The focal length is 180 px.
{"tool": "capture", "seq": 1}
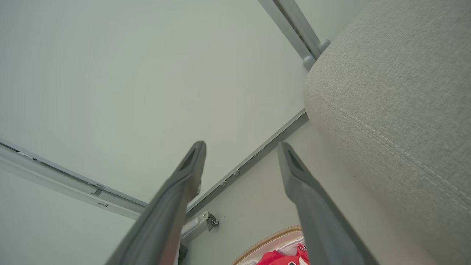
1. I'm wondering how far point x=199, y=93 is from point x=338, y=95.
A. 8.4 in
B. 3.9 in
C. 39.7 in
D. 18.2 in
D
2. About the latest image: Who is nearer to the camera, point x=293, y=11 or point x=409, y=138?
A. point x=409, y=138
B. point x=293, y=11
A
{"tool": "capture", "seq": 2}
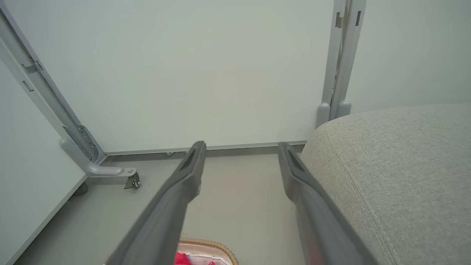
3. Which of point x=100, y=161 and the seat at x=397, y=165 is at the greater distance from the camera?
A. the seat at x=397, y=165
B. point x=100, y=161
B
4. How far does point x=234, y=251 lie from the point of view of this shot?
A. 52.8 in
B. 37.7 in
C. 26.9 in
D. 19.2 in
D
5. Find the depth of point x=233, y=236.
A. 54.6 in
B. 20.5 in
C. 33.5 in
B
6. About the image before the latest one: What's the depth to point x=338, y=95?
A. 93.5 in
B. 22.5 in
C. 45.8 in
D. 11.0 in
D
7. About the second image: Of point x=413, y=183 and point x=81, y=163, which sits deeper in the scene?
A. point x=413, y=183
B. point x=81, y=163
B
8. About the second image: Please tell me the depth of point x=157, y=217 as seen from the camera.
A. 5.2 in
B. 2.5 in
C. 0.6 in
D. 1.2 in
B
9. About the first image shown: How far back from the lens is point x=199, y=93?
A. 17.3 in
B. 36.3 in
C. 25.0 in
C
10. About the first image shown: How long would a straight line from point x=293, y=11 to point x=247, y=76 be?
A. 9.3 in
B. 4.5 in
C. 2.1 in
A
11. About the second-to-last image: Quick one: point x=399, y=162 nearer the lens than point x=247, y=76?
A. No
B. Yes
B
